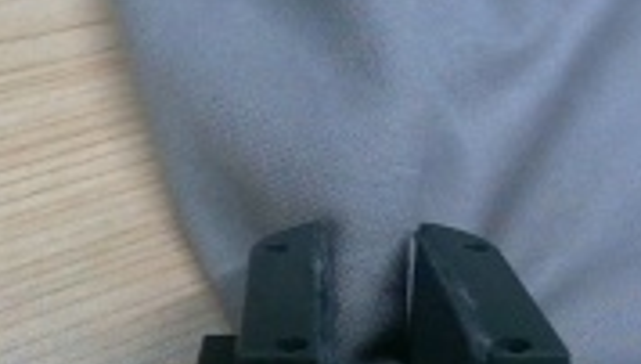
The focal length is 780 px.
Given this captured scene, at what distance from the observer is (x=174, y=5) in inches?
5.57

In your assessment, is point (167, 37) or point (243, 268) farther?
point (167, 37)

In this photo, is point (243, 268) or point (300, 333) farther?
point (243, 268)

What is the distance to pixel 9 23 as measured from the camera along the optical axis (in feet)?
0.494

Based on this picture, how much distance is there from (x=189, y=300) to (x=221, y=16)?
0.171ft

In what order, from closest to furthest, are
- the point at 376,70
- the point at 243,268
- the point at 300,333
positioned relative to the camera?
the point at 300,333
the point at 243,268
the point at 376,70

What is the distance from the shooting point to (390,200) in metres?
0.109

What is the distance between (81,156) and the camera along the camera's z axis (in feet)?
0.436

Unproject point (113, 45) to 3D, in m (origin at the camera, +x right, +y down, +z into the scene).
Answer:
(-0.038, -0.025, 0.147)

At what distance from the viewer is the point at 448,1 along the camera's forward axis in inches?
5.86

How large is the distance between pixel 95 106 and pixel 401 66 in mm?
54

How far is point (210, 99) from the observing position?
0.123m

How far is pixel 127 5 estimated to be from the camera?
144 millimetres

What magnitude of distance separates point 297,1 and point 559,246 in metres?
0.064

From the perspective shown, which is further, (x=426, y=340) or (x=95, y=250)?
(x=95, y=250)

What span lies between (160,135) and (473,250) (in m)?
0.055

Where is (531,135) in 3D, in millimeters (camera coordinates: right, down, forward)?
(34, -7, 130)

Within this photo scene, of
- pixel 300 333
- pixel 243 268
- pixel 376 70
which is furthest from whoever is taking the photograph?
pixel 376 70

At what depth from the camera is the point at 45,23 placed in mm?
152

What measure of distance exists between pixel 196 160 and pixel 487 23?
6.4 centimetres

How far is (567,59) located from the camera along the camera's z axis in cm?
14.6

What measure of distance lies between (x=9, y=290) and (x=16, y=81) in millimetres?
44

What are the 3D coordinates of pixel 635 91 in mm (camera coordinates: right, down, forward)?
(55, -15, 141)
